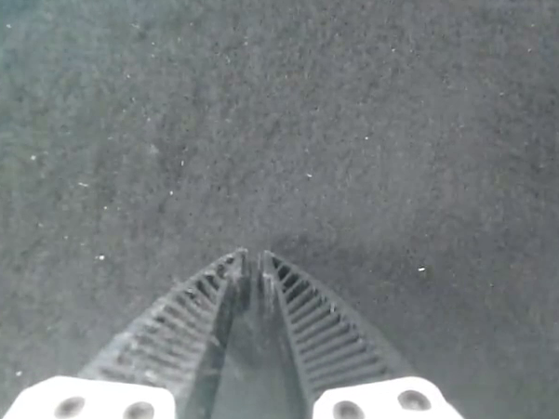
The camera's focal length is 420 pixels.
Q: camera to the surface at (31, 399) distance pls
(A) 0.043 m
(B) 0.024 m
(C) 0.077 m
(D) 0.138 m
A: (C) 0.077 m
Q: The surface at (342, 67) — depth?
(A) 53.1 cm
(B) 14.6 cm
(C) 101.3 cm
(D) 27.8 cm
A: (B) 14.6 cm
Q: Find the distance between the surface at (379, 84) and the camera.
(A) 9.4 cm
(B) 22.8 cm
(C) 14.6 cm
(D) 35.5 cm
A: (C) 14.6 cm
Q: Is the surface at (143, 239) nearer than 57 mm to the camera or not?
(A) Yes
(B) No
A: (B) No
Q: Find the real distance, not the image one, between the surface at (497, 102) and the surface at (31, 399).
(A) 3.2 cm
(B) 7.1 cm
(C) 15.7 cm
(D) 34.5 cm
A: (C) 15.7 cm
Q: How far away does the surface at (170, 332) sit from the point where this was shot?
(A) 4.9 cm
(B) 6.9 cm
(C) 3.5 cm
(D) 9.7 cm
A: (D) 9.7 cm
